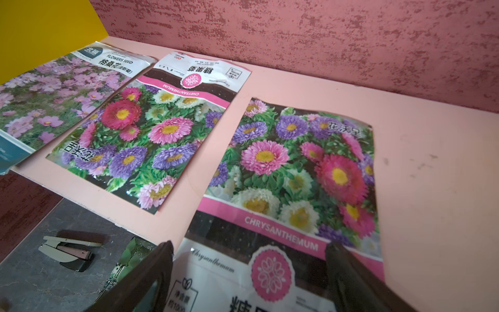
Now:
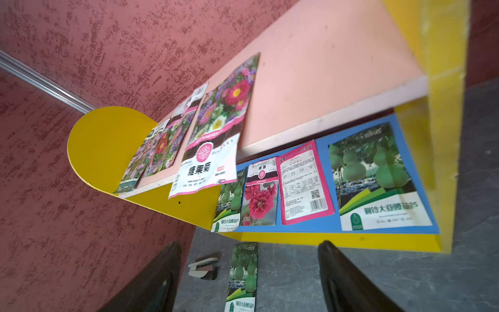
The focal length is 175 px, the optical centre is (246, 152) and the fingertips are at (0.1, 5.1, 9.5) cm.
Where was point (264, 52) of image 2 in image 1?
[379, 134]
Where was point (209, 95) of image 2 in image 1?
[260, 108]
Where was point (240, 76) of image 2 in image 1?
[342, 145]
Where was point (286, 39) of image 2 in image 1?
[426, 156]
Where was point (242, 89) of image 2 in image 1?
[351, 180]
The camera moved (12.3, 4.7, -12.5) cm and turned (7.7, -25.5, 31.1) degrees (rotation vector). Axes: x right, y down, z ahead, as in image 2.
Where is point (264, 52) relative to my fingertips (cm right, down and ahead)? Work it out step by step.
Same point in image 1: (379, 134)
Lens distortion: small
Without the rotation = (379, 134) rotated by (-7.7, 25.5, -31.1) degrees = (514, 20)
Parallax in x = 514 - 264 = 250 px
Pixels from centre = 514 - 246 = 268 px
Depth = (focal length × move right - pixels from centre × move ahead) / parallax = (175 × 12.3 - 268 × (-12.5)) / 250 = (2152.5 - (-3350)) / 250 = 5502.5 / 250 = 22.0 cm
Right of the camera ≈ 2.3 cm
Down from the camera ≈ -11.7 cm
Offset = (right, down, depth) - fingertips = (2.3, -11.7, 22.0) - (0.1, 5.1, 9.5) = (2.2, -16.8, 12.5) cm
Between the fingers? no
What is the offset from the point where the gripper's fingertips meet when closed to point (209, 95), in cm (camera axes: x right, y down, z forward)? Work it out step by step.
Same point in image 1: (260, 108)
Lens distortion: small
Without the rotation = (260, 108) rotated by (-7.7, 25.5, -31.1) degrees = (319, 105)
Parallax in x = 319 - 209 = 110 px
Pixels from centre = 319 - 246 = 73 px
Depth = (focal length × move right - pixels from centre × move ahead) / parallax = (175 × 12.3 - 73 × (-12.5)) / 110 = (2152.5 - (-912.5)) / 110 = 3065 / 110 = 27.9 cm
Right of the camera ≈ -5.8 cm
Down from the camera ≈ -8.5 cm
Offset = (right, down, depth) - fingertips = (-5.8, -8.5, 27.9) - (0.1, 5.1, 9.5) = (-5.9, -13.6, 18.4) cm
Between the fingers? no
